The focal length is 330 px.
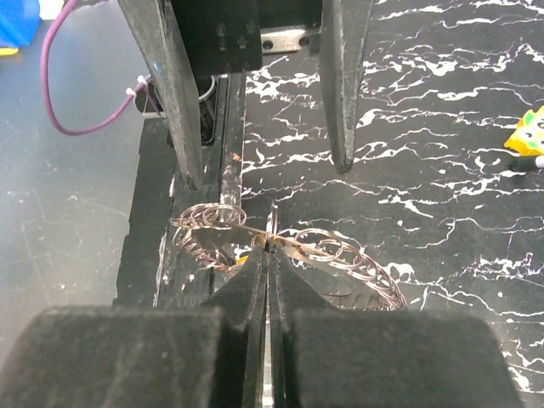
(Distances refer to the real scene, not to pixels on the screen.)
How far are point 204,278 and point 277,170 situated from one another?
0.17m

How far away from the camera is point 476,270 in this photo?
0.36 meters

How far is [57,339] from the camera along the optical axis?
0.03 m

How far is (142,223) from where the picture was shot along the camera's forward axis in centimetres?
43.8

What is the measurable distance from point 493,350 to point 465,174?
17.43 inches

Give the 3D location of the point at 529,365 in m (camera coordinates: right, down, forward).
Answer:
(0.254, 0.155, 0.325)

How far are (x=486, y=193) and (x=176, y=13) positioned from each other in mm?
396

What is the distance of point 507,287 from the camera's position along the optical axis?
1.162 feet

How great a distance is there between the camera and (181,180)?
0.46 metres

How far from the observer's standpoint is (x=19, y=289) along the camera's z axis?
16.63 inches

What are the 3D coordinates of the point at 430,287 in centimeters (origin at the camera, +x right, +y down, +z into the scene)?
(17.4, 8.8, 36.4)

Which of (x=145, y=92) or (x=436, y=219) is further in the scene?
(x=145, y=92)

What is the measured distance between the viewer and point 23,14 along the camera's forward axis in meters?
0.60

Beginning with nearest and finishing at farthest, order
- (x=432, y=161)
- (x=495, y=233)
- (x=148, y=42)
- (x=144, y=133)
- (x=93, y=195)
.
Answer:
(x=148, y=42)
(x=495, y=233)
(x=432, y=161)
(x=93, y=195)
(x=144, y=133)

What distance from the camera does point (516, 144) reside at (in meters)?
0.41

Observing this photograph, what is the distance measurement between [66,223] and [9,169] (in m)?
0.15

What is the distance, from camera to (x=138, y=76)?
54.8 cm

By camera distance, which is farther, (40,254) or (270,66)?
(270,66)

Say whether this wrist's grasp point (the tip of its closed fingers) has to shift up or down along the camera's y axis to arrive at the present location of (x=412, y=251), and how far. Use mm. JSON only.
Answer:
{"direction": "down", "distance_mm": 31}

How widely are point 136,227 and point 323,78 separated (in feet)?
1.16

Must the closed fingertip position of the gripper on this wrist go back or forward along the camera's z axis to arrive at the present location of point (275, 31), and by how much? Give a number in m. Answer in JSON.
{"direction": "forward", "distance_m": 0.027}

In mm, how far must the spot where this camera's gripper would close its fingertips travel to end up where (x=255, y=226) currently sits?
269

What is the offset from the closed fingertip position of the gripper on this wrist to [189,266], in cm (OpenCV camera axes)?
(-10.1, 5.3, 26.1)

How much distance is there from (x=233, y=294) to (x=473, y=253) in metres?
0.37

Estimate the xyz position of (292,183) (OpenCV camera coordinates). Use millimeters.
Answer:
(27, -32, 436)

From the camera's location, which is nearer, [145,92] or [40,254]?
[40,254]

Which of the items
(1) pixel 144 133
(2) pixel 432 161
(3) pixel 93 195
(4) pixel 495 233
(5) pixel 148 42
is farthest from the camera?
(1) pixel 144 133
